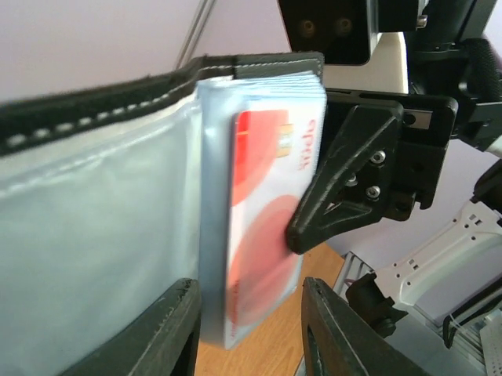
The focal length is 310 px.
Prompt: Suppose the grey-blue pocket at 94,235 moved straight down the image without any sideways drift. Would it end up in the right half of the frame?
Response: no

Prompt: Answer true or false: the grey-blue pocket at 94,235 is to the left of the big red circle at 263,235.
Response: true

